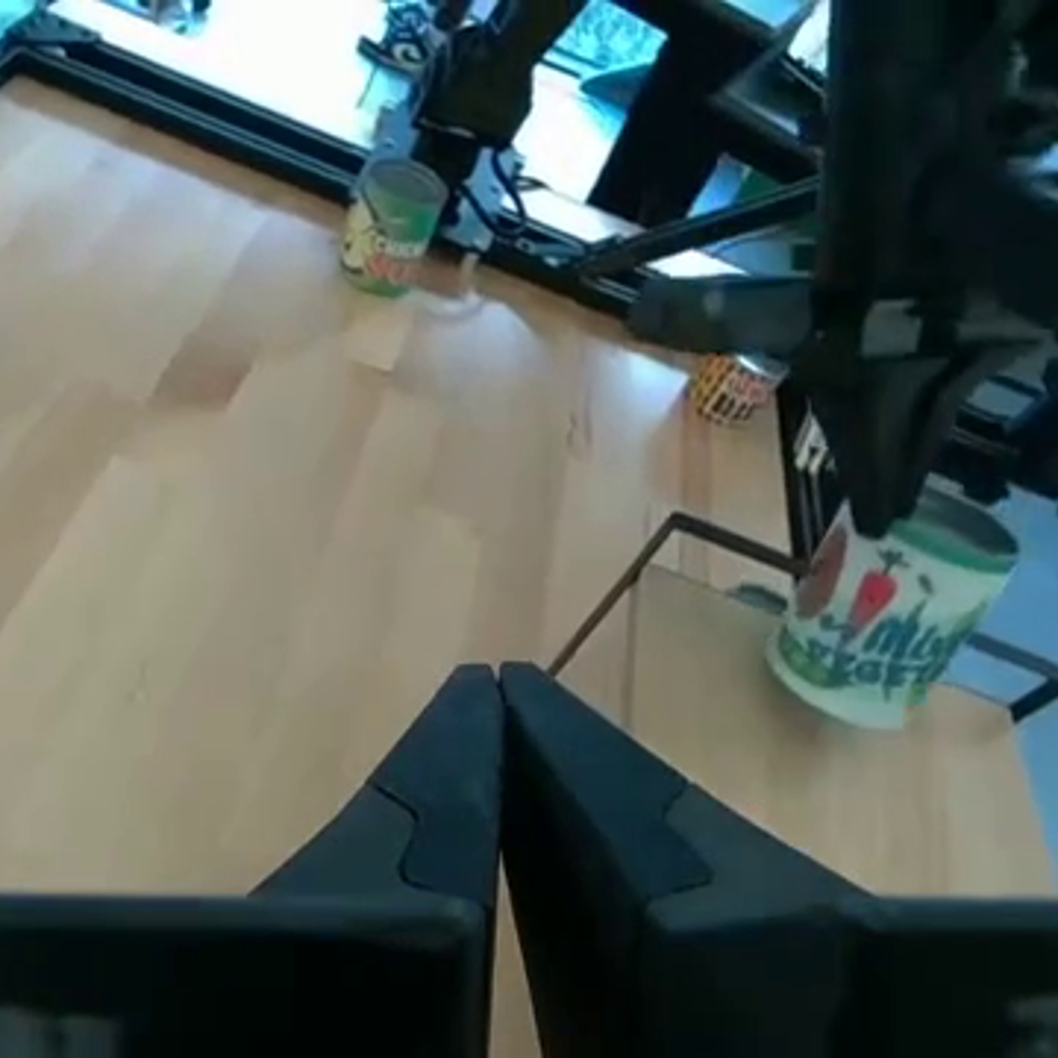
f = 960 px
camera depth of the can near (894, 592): 14 in
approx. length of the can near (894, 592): 4 in
